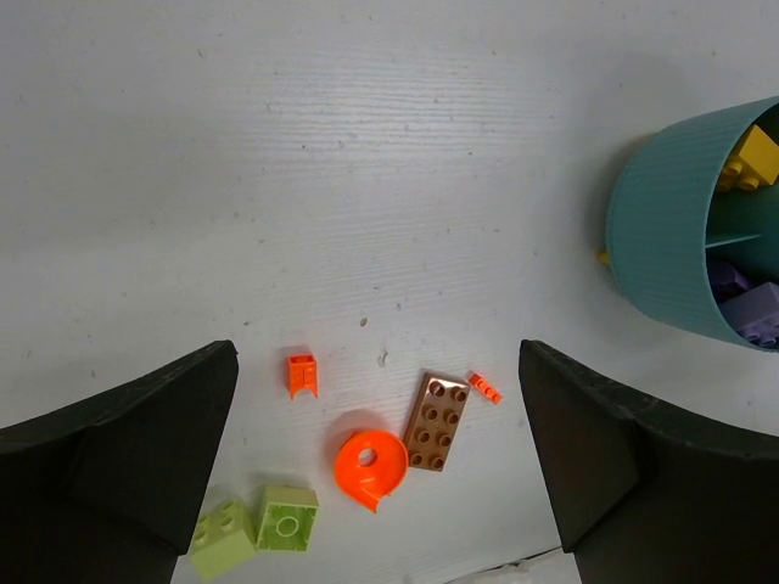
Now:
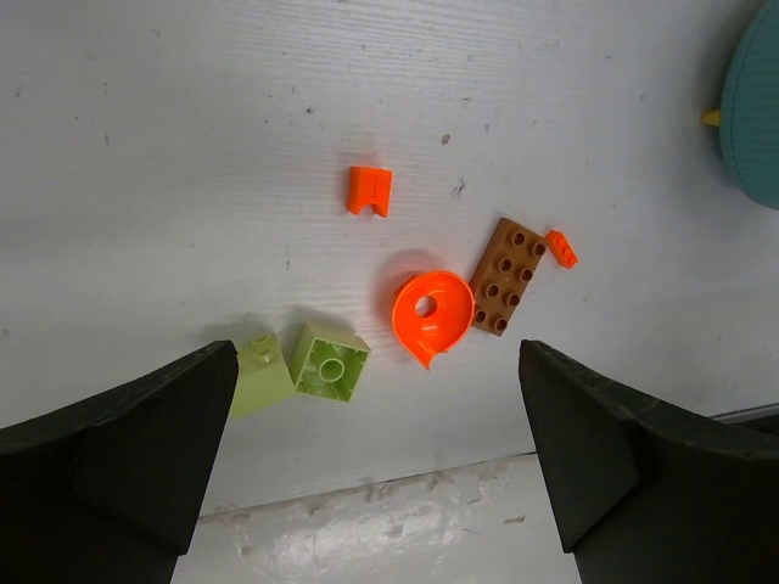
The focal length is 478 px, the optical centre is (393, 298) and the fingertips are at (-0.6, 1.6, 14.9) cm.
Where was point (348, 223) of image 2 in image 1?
[292, 401]
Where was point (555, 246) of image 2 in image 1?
[478, 388]
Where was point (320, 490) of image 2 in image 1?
out of view
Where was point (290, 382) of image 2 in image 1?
[249, 545]
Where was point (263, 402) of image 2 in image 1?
[227, 565]
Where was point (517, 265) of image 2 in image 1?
[444, 411]
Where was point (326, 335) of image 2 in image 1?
[281, 496]
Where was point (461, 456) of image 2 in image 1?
[425, 580]
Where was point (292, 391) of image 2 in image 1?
[253, 550]
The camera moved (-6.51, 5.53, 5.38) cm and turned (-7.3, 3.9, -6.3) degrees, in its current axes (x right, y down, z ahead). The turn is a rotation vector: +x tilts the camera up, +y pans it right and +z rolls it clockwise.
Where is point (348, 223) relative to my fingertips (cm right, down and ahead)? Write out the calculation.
In image 1: (292, 401)
Lens distortion: small
Corrected for the turn = (292, 401) rotated by (7.3, -3.9, 6.3) degrees = (252, 327)
Disparity in y = 327 - 223 = 104 px
Pixels from centre = 327 - 298 = 29 px
Depth = (focal length * move down - pixels from centre * move ahead) / disparity = (478 * 5.53 - 29 * 5.38) / 104 = (2643.34 - 156.02) / 104 = 2487.32 / 104 = 23.9 cm
Right of the camera = (x - centre x) * depth / focal length = (348 - 393) * 23.9 / 478 = -2.2 cm
Down from the camera = (y - centre y) * depth / focal length = (223 - 298) * 23.9 / 478 = -3.8 cm
From the fingertips = (right, down, depth) - fingertips = (-2.2, -3.8, 23.9) - (-0.6, 1.6, 14.9) = (-1.6, -5.4, 9.0) cm
Between the fingers? no
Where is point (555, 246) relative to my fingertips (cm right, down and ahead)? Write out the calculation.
In image 1: (478, 388)
Lens distortion: small
Corrected for the turn = (478, 388) rotated by (7.3, -3.9, 6.3) degrees = (437, 332)
Disparity in x = 437 - 555 = -118 px
Pixels from centre = 437 - 393 = 44 px
Depth = (focal length * move right - pixels from centre * move ahead) / disparity = (478 * (-6.51) - 44 * 5.38) / (-118) = (-3111.78 - 236.72) / (-118) = -3348.5 / (-118) = 28.4 cm
Right of the camera = (x - centre x) * depth / focal length = (555 - 393) * 28.4 / 478 = 9.6 cm
Down from the camera = (y - centre y) * depth / focal length = (246 - 298) * 28.4 / 478 = -3.1 cm
From the fingertips = (right, down, depth) - fingertips = (9.6, -3.1, 28.4) - (-0.6, 1.6, 14.9) = (10.2, -4.7, 13.5) cm
Between the fingers? no
